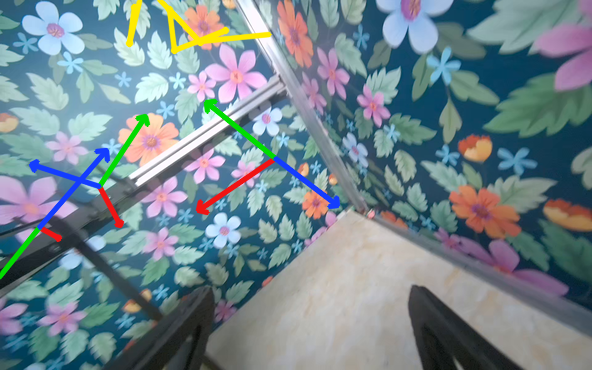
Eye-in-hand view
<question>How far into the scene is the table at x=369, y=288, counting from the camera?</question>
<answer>about 368 millimetres</answer>
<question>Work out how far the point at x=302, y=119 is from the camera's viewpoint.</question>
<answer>about 545 millimetres</answer>
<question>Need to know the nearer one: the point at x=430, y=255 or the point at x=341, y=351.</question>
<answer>the point at x=341, y=351</answer>
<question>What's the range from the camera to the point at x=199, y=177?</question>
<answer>about 505 millimetres</answer>
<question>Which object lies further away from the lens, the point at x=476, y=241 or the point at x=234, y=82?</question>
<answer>the point at x=234, y=82</answer>
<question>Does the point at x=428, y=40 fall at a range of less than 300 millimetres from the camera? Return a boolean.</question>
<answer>true</answer>
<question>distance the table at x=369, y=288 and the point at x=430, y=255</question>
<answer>about 119 millimetres</answer>
